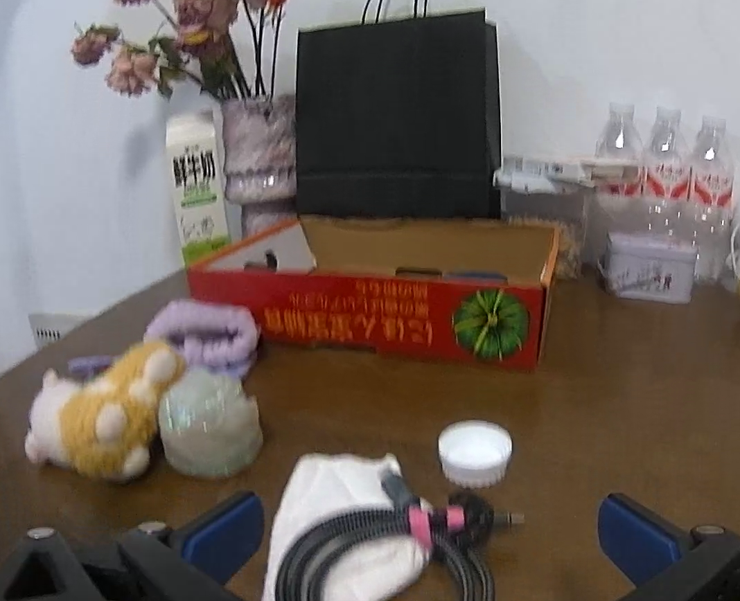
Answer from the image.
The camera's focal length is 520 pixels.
| the spot at pixel column 666, row 88 distance from viewpoint (cm) | 55.6 |
| the spot at pixel column 668, row 587 vs the spot at pixel column 411, row 543 farther | spot at pixel column 411, row 543 |
| camera depth of the spot at pixel column 3, row 329 (cm) | 132.3 |
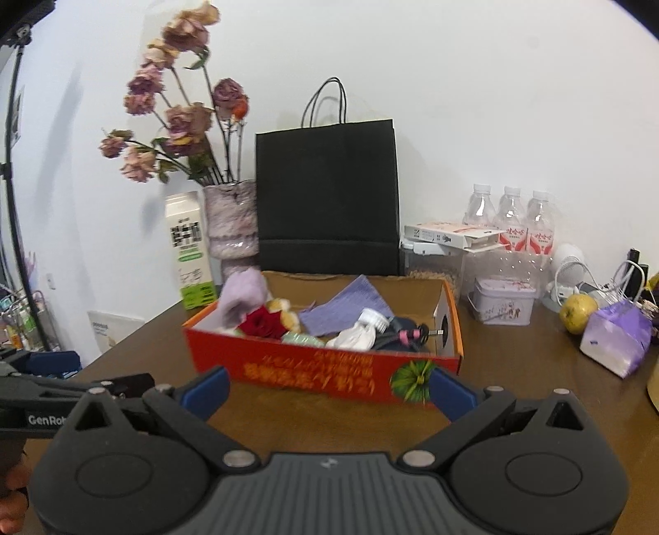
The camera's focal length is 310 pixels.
| the spot at pixel column 137, row 233 distance from viewpoint (cm) | 78.1 |
| the spot at pixel column 96, row 195 vs the spot at pixel column 343, row 174 farther | spot at pixel column 96, row 195 |
| camera depth of the spot at pixel column 367, row 135 (cm) | 43.2 |
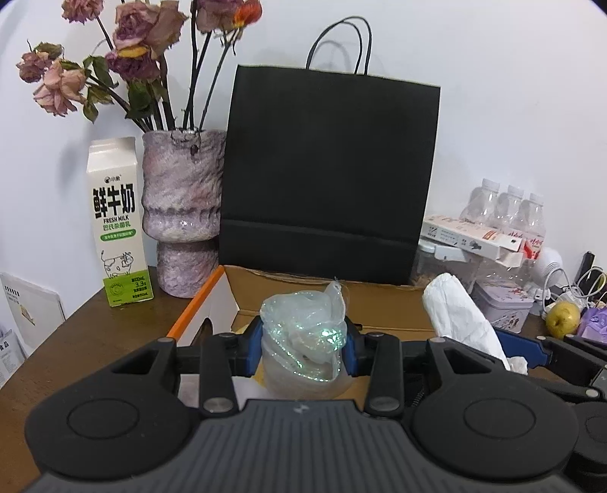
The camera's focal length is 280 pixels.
| the spot at pixel column 354, row 368 distance from viewpoint (cm) | 10.1 |
| the spot at pixel column 315, row 88 vs the spot at pixel column 476, row 344 farther | spot at pixel column 315, row 88 |
| camera depth of the spot at pixel column 513, row 298 (cm) | 34.9 |
